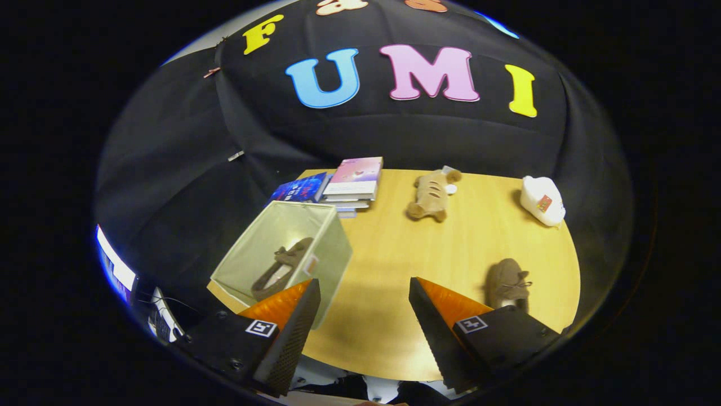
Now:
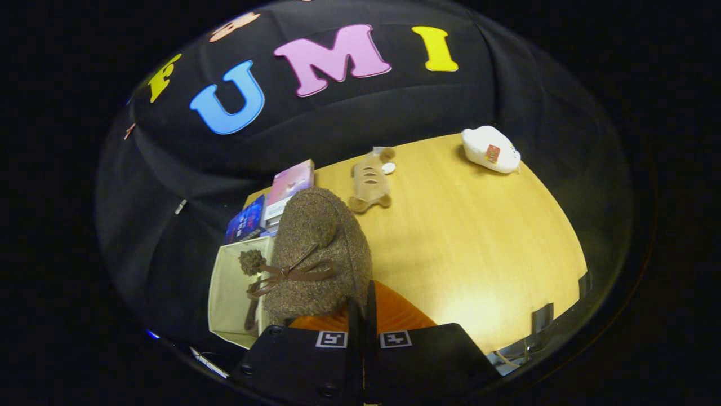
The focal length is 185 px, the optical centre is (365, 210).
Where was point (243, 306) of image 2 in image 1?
[263, 265]
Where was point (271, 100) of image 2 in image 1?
[364, 91]
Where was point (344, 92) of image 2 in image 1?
[432, 107]
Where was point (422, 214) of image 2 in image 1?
[467, 238]
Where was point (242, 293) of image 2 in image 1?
[270, 252]
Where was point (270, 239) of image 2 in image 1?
[334, 210]
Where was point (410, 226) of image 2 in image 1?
[454, 245]
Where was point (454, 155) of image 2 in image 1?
[509, 197]
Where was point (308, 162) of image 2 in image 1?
[380, 159]
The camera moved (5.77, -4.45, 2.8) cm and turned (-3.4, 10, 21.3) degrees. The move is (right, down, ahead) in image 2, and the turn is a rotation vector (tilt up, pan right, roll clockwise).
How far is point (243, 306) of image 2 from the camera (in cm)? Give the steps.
In image 1: (263, 265)
Lens distortion: too large to triangulate
Estimated depth ≈ 34.4 cm
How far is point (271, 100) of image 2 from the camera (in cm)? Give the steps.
In image 1: (364, 91)
Lens distortion: too large to triangulate
Estimated depth ≈ 49.7 cm
